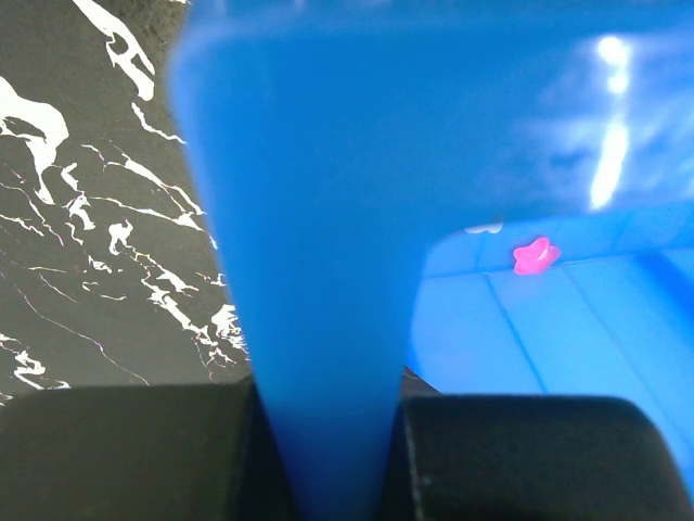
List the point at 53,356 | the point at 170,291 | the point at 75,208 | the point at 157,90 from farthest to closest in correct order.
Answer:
the point at 53,356, the point at 170,291, the point at 75,208, the point at 157,90

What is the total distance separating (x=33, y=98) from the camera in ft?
0.546

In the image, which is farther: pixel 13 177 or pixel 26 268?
pixel 26 268

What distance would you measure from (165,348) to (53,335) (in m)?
0.064

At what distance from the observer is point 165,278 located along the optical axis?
0.769ft

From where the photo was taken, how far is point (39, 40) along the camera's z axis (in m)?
0.154

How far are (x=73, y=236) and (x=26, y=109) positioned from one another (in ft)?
0.209

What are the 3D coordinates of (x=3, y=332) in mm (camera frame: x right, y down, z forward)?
(-203, 40, 246)

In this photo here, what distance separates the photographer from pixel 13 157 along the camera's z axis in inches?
7.11

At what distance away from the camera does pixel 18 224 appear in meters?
0.201

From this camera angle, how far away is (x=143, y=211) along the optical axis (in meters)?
0.205

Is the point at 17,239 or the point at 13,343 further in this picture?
the point at 13,343

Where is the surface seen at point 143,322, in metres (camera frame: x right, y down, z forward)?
(-0.124, 0.035, 0.254)

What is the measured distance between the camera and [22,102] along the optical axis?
167 mm

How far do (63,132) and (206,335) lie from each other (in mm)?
140

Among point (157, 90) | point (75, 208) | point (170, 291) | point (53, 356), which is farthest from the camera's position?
point (53, 356)

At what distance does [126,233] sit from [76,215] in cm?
2.3

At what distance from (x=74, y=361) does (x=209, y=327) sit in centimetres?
9.3

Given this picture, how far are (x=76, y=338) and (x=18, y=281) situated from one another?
0.050m

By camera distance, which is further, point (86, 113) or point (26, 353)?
point (26, 353)

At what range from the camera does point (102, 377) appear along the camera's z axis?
28.3cm

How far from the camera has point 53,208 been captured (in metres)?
0.198

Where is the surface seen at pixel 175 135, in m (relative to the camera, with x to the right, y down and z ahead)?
(-0.075, -0.056, 0.183)
